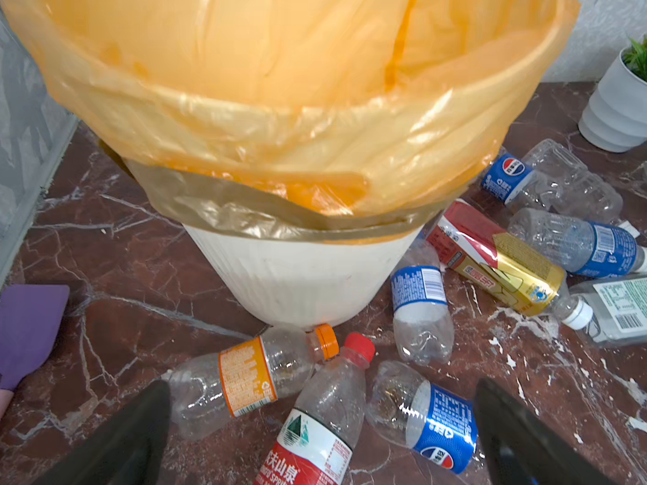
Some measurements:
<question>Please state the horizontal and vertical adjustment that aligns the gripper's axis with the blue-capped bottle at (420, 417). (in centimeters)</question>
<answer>right by 8.9 and down by 17.1</answer>
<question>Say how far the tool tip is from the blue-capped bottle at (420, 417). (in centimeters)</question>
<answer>21.9</answer>
